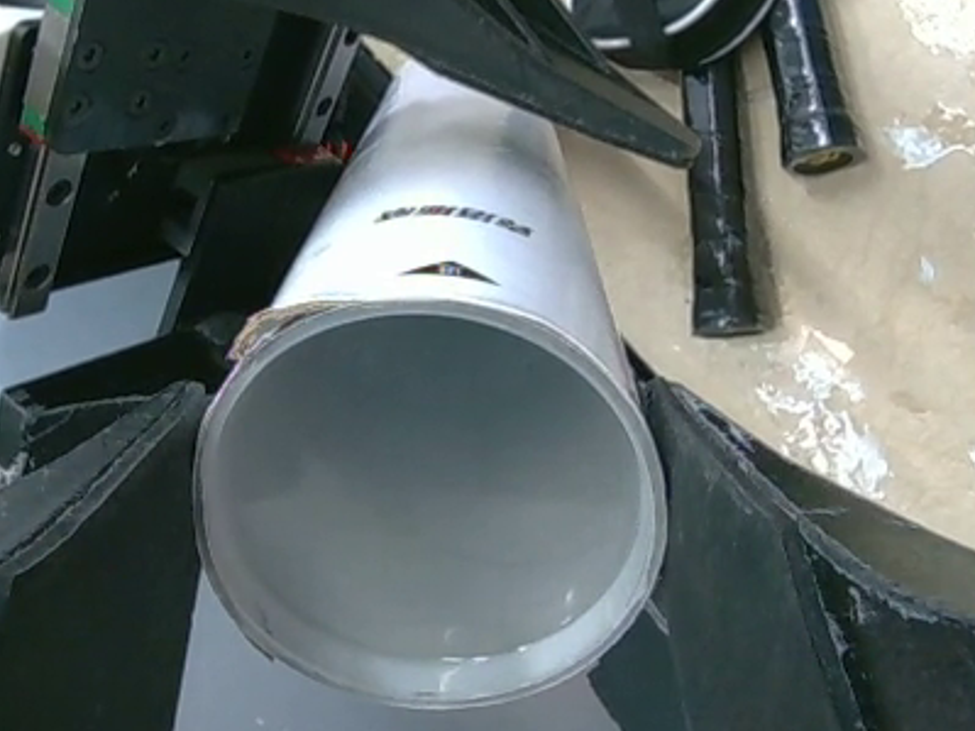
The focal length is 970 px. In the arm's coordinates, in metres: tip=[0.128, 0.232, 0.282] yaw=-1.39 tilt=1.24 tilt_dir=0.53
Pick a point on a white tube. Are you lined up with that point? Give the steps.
White tube: at (433, 487)
Spot straight below the gripper: (430, 396)
Error right in the image ≈ 0.002 m
Error up in the image ≈ -0.014 m
Image right, in the arm's axes = (cos(yaw), sin(yaw)) = (cos(-1.39), sin(-1.39)) = (0.180, -0.984)
Image up, in the arm's axes = (-sin(yaw), cos(yaw)) = (0.984, 0.180)
Move = error right × image right + error up × image up = 0.002 × (0.180, -0.984) + (-0.014) × (0.984, 0.180) = (-0.013, -0.004) m
Target = tip + move = (0.128, 0.232) + (-0.013, -0.004) = (0.115, 0.228) m
Length of the move = √((-0.013)² + (-0.004)²) = 0.014 m
Lined up (within 0.02 m)? 0.014 < 0.02, so yes
